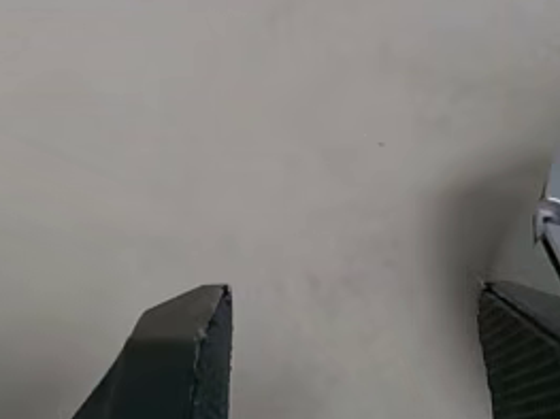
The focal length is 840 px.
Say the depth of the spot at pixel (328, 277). It's roughly 7.1 inches from the lens.
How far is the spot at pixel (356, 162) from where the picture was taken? Looks like 8.0 inches.
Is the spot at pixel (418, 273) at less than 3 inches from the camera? No
